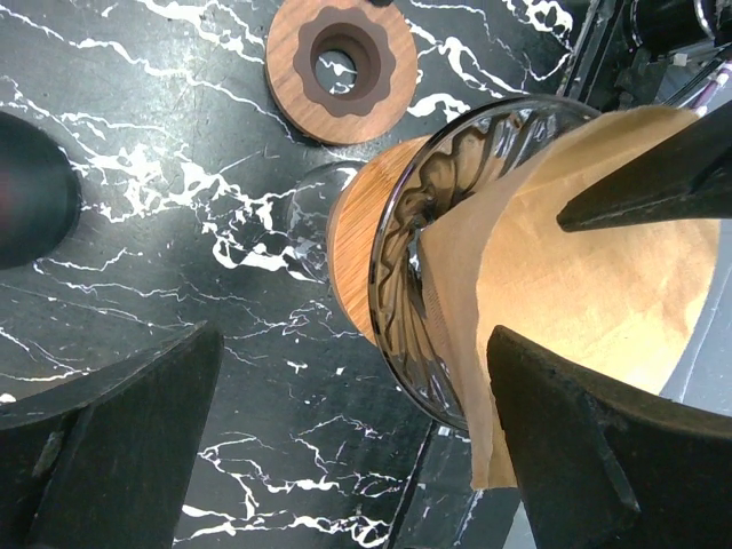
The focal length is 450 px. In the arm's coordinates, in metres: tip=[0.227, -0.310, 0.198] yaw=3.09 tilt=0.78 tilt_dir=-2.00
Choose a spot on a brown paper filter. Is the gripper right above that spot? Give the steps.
Brown paper filter: pixel (611, 297)
Where the gripper would land: (352, 334)
Error right in the image ≈ 0.090 m
Error up in the image ≈ 0.011 m
Image right, in the arm's axes = (cos(yaw), sin(yaw)) = (cos(3.09), sin(3.09)) = (-0.999, 0.052)
Image up, in the arm's axes = (-sin(yaw), cos(yaw)) = (-0.052, -0.999)
Move = error right × image right + error up × image up = 0.090 × (-0.999, 0.052) + 0.011 × (-0.052, -0.999) = (-0.090, -0.006) m
Goal = tip + move = (0.227, -0.310) + (-0.090, -0.006) = (0.137, -0.316) m
Length of the move = √((-0.090)² + (-0.006)²) = 0.090 m
Lined up (within 0.02 m)? 0.090 ≥ 0.02, so no
